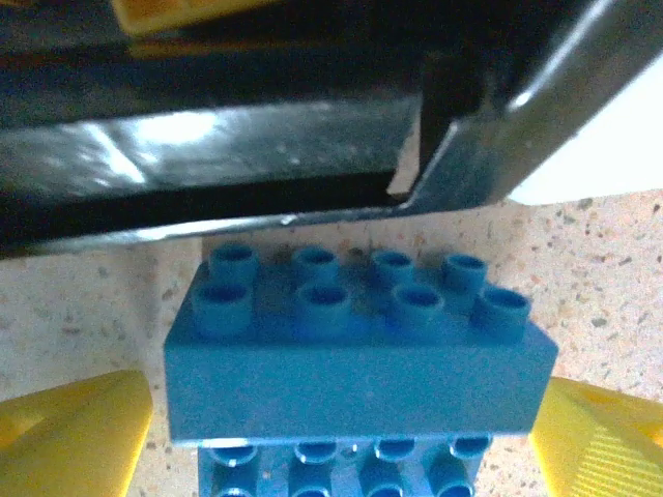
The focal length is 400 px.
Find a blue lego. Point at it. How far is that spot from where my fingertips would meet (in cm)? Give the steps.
Where the fingertips would meet: pixel (336, 396), depth ~ 9.3 cm
Blue lego: pixel (314, 357), depth ~ 6.1 cm
Ahead = object depth - fingertip depth = 6.1 - 9.3 = -3.2 cm
Right of the fingertips ~ -0.4 cm
Down from the fingertips ~ -1.8 cm
Straight-line distance = sqrt(ahead**2 + right**2 + down**2) = sqrt((-3.2)**2 + (-0.4)**2 + (-1.8)**2) = 3.7 cm
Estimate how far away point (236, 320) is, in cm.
6.1
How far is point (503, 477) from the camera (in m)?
0.12
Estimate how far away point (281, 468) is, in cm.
8.4
